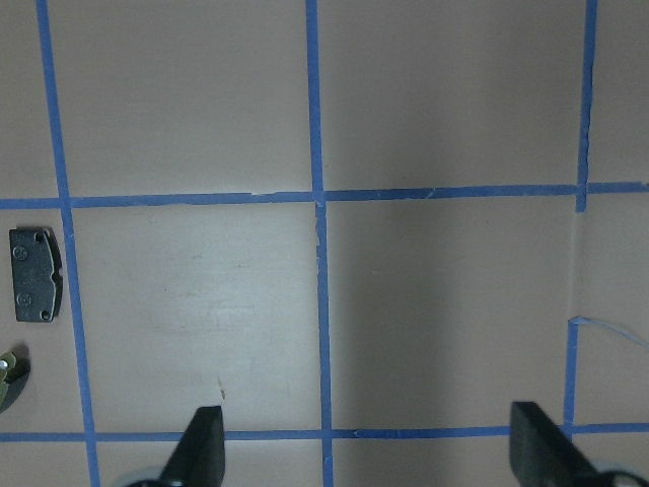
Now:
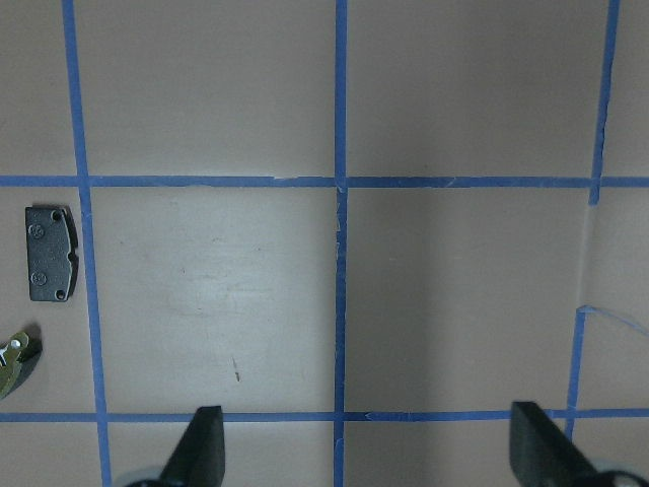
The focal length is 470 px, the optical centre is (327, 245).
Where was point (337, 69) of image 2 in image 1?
[311, 83]
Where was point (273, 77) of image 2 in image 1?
[247, 94]
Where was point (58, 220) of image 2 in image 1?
[41, 242]
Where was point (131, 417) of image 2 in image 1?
[118, 436]
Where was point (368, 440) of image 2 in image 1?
[357, 458]
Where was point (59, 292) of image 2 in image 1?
[44, 313]
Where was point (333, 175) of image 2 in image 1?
[310, 189]
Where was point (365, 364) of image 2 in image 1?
[351, 380]
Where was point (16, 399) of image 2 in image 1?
[7, 419]
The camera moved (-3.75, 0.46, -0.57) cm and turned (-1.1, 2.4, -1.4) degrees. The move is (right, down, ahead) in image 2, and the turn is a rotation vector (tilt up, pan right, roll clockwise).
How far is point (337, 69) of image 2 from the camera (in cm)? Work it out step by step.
Match in image 1: (311, 83)
Lens distortion: small
With the camera's turn undone = (311, 83) rotated by (1.1, -2.4, 1.4) degrees = (295, 72)
Parallax in x = 295 - 337 = -42 px
Pixels from centre = 295 - 327 = -32 px
Depth = (focal length * move right - pixels from centre * move ahead) / parallax = (470 * (-3.75) - (-32) * (-0.57)) / (-42) = (-1762.5 - 18.24) / (-42) = -1780.74 / (-42) = 42.4 cm
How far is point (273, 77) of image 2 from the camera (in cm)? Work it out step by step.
Match in image 1: (247, 94)
Lens distortion: small
With the camera's turn undone = (247, 94) rotated by (1.1, -2.4, 1.4) degrees = (230, 81)
Parallax in x = 230 - 273 = -43 px
Pixels from centre = 230 - 327 = -97 px
Depth = (focal length * move right - pixels from centre * move ahead) / parallax = (470 * (-3.75) - (-97) * (-0.57)) / (-43) = (-1762.5 - 55.29) / (-43) = -1817.79 / (-43) = 42.3 cm
